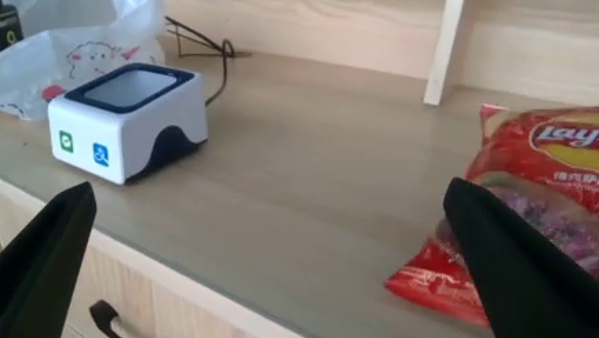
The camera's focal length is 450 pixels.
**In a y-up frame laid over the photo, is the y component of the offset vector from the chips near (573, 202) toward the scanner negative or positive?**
Positive.

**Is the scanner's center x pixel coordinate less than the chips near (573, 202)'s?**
Yes.

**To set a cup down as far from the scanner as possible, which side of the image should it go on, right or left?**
Right.

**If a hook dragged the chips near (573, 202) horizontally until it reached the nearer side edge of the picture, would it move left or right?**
Right.

